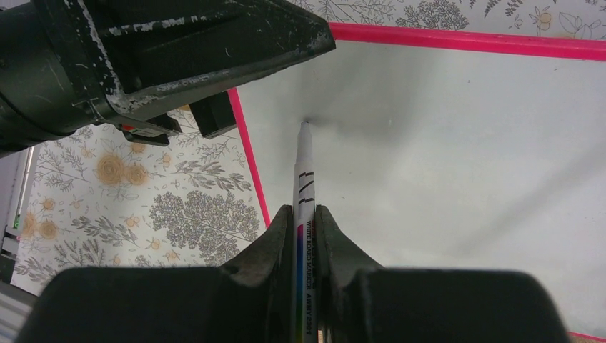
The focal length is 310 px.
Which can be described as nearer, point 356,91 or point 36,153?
point 356,91

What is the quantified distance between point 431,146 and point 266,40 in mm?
108

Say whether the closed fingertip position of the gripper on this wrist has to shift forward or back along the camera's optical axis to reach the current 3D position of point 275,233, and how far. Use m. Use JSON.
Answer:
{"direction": "back", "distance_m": 0.045}

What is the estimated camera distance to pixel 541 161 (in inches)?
6.52

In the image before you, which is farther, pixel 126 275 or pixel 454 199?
pixel 454 199

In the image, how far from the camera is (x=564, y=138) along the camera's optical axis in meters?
0.15

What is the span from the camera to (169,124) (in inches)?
5.99

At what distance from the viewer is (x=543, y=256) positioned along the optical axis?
0.761 ft

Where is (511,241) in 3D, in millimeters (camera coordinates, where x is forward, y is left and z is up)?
(225, -151, -49)

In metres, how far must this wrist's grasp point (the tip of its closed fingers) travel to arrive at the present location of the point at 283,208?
0.02

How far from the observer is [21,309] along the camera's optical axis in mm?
472

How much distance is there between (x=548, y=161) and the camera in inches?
6.48

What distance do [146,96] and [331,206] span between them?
0.16m

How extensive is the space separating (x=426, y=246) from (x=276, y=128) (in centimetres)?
15.4

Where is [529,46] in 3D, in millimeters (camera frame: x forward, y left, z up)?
(120, -88, 50)

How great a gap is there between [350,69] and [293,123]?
0.160ft

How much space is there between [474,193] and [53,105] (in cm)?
23.0

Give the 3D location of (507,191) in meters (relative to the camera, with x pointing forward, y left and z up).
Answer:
(0.187, -0.123, -0.010)

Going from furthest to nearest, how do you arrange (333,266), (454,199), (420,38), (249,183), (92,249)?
1. (92,249)
2. (249,183)
3. (454,199)
4. (420,38)
5. (333,266)

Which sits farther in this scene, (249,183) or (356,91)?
(249,183)

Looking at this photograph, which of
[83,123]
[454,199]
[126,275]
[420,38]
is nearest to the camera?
[126,275]

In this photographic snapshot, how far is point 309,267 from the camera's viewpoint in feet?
0.34

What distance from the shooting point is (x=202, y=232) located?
406 mm

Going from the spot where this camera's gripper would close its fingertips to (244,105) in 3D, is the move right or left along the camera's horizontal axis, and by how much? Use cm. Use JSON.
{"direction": "left", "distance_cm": 3.5}

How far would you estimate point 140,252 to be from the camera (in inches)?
16.74

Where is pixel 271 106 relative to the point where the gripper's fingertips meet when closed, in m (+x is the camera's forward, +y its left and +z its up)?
(0.025, 0.018, 0.057)

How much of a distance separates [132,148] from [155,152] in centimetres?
3.5
